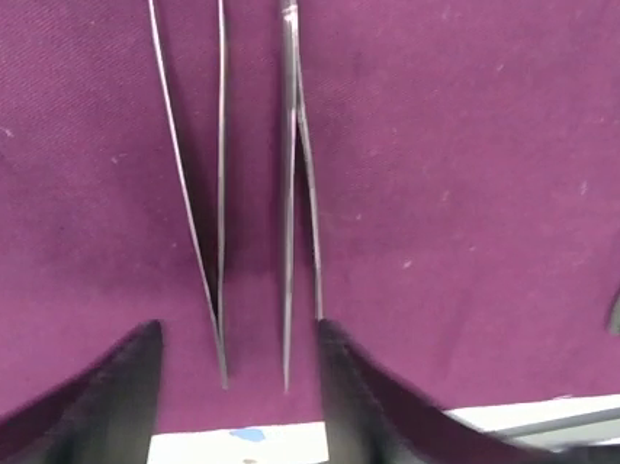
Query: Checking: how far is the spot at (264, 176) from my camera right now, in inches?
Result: 6.0 in
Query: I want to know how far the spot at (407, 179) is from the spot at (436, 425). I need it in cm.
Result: 8.8 cm
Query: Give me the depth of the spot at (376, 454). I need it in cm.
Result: 7.6 cm
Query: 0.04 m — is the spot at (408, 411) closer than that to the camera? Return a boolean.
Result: False
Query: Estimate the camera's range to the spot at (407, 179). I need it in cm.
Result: 15.8 cm
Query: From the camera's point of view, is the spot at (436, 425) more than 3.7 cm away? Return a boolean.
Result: True
